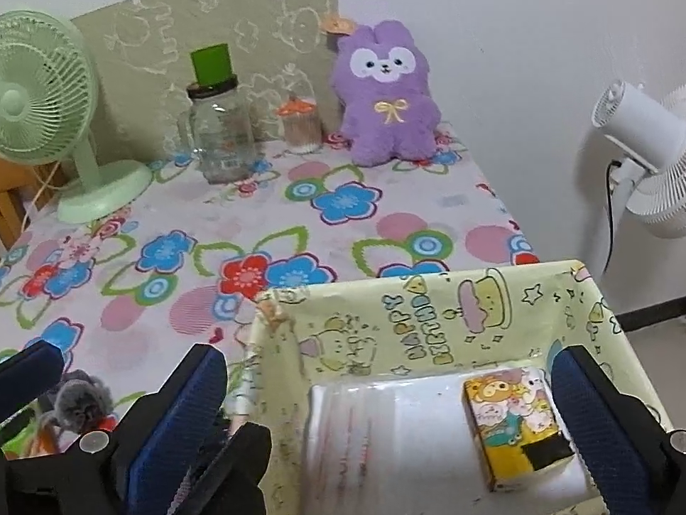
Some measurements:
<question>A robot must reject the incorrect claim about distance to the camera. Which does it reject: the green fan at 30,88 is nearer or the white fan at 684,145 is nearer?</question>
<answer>the white fan is nearer</answer>
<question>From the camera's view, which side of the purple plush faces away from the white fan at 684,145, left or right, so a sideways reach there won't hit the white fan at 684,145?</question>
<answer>left</answer>
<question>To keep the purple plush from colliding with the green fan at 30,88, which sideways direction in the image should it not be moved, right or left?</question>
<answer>left</answer>
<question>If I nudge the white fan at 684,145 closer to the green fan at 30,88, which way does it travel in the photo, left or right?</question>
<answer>left</answer>
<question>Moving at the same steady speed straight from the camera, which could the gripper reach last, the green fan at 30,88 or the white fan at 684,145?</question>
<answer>the white fan</answer>
